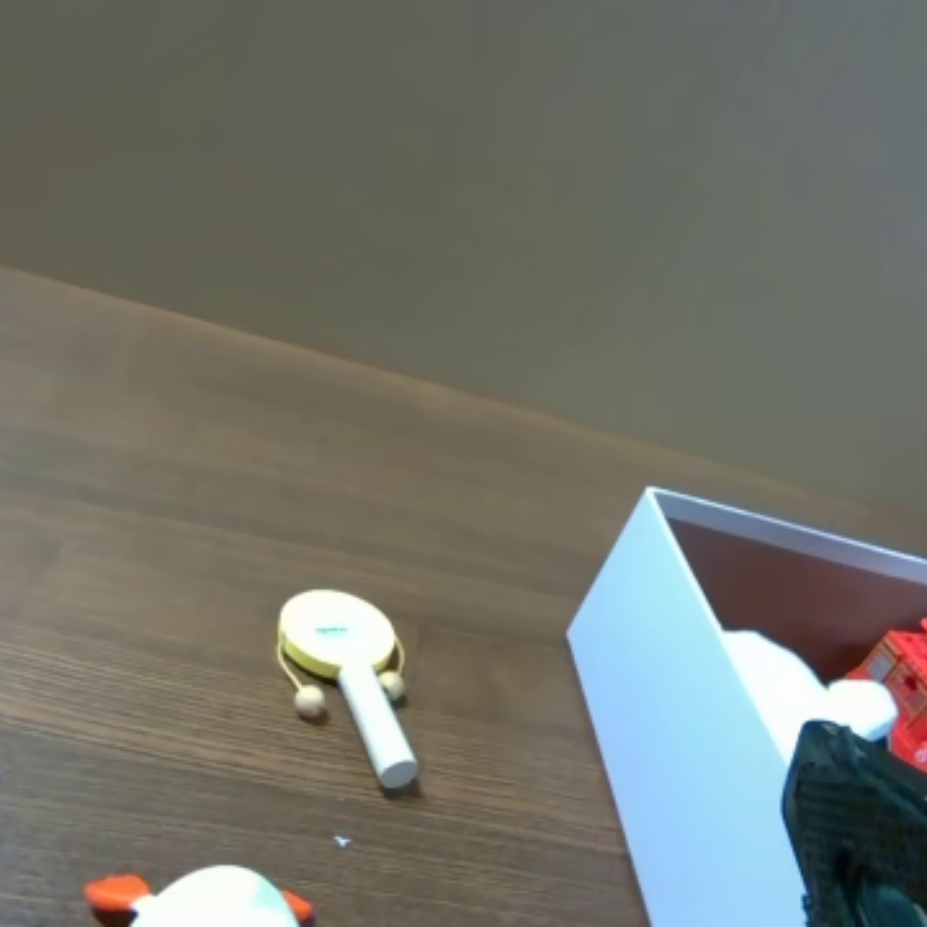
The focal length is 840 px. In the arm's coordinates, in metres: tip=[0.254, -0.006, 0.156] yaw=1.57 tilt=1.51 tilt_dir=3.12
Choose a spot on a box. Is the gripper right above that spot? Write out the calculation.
Box: at (673, 730)
Spot straight below the gripper: below the picture
Error right in the picture ~ 0.146 m
Error up in the picture ~ 0.149 m
Picture right, in the arm's axes = (cos(yaw), sin(yaw)) = (cos(1.57), sin(1.57)) = (0.001, 1.000)
Picture up, in the arm's axes = (-sin(yaw), cos(yaw)) = (-1.000, 0.001)
Move = error right * picture right + error up * picture up = 0.146 * (0.001, 1.000) + 0.149 * (-1.000, 0.001) = (-0.149, 0.146) m
New position = tip + move = (0.254, -0.006) + (-0.149, 0.146) = (0.105, 0.140) m
Distance to move = sqrt((-0.149)**2 + 0.146**2) = 0.209 m
Lined up (within 0.02 m)? 0.209 >= 0.02, so no
